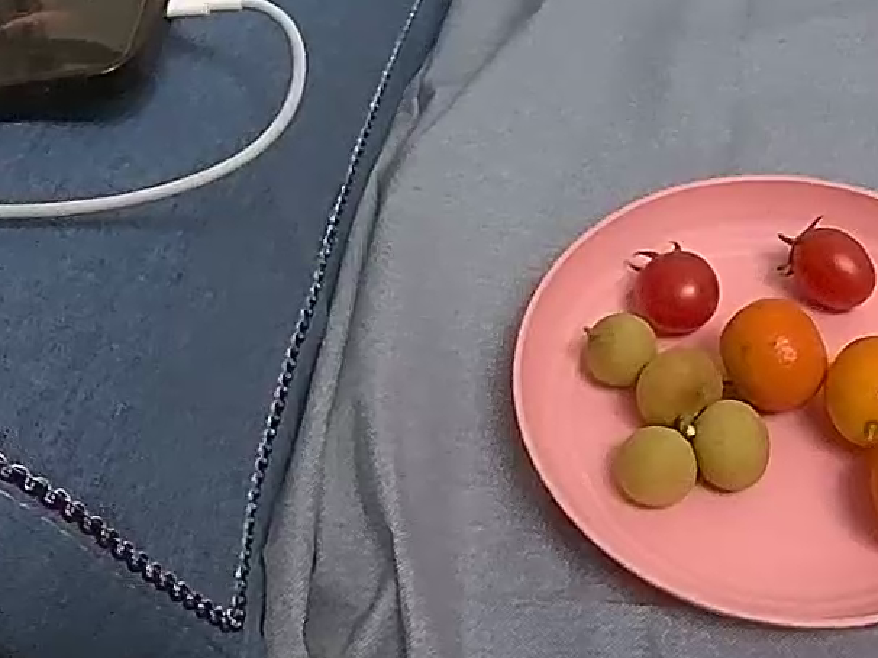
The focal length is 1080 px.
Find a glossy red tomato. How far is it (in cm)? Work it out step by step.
Location: (833, 273)
Edges: (799, 235), (862, 302)
Apparent span = √((862 - 799)² + (302 - 235)²) = 92 px
Real span ≈ 3.6 cm
Distance from the camera = focal length · real span / apparent span = 1080 · 3.6 / 92 = 42.3 cm
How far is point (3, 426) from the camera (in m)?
0.24
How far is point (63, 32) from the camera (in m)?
0.29
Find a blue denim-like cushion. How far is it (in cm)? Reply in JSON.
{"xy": [134, 358], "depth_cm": 27.8}
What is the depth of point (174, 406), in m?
0.29
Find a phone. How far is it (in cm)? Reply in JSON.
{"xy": [5, 36], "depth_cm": 28.7}
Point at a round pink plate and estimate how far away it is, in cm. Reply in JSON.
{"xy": [793, 554], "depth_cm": 35.2}
